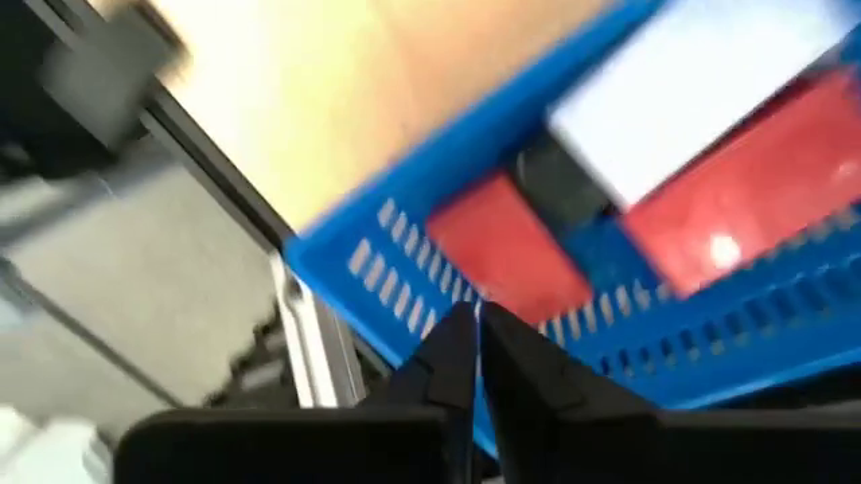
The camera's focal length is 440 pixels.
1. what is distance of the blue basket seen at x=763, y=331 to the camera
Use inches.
5.1 inches
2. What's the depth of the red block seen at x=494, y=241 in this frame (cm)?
16.5 centimeters
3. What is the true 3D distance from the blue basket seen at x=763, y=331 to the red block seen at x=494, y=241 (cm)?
8.9 centimeters
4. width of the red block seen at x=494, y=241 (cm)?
3.7 centimeters
